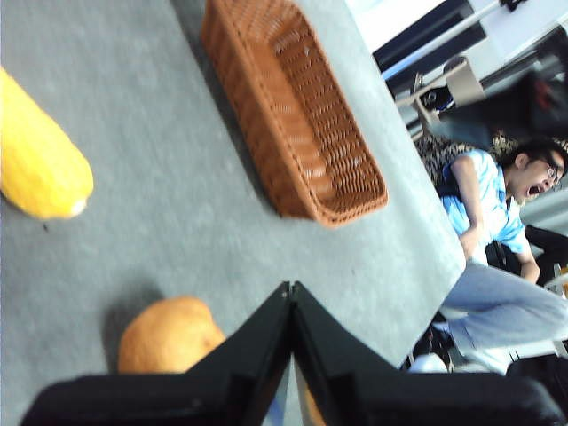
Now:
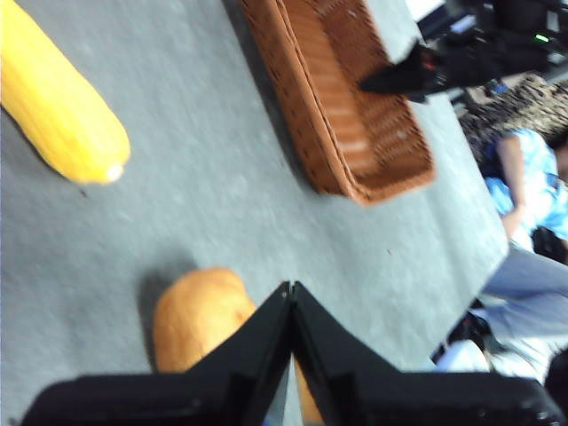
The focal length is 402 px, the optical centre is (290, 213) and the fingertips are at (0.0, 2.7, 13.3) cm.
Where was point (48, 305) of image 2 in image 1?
[8, 342]
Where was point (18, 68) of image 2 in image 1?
out of view
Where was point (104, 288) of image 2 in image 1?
[67, 323]
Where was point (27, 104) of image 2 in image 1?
out of view
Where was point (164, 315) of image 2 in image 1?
[130, 346]
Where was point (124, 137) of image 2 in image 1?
[88, 171]
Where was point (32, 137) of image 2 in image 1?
out of view
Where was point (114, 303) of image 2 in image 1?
[77, 337]
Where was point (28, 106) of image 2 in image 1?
out of view
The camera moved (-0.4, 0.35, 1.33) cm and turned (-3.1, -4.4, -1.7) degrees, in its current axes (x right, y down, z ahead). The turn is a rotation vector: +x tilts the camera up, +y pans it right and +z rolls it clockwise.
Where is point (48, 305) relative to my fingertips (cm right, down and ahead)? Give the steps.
Match in image 1: (8, 342)
Lens distortion: small
Corrected for the turn = (8, 342) rotated by (3.1, 4.4, 1.7) degrees = (52, 305)
Parallax in x = 52 - 48 = 4 px, too small to triangulate
Estimated depth ≈ 21.1 cm
Right of the camera = (x - centre x) × depth / focal length = (48 - 290) × 21.1 / 402 = -12.7 cm
Down from the camera = (y - centre y) × depth / focal length = (305 - 213) × 21.1 / 402 = 4.8 cm
From the fingertips = (right, down, depth) - fingertips = (-12.7, 4.8, 21.1) - (0.0, 2.7, 13.3) = (-12.7, 2.1, 7.8) cm
Would the fingertips close on that exact spot? no
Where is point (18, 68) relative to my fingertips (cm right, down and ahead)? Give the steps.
Match in image 1: out of view, so can't triangulate
Estimated depth ≈ 20.9 cm
Right of the camera = (x - centre x) × depth / focal length = (18 - 290) × 20.9 / 402 = -14.1 cm
Down from the camera = (y - centre y) × depth / focal length = (68 - 213) × 20.9 / 402 = -7.5 cm
From the fingertips = (right, down, depth) - fingertips = (-14.1, -7.5, 20.9) - (0.0, 2.7, 13.3) = (-14.1, -10.2, 7.6) cm
Would the fingertips close on that exact spot? no
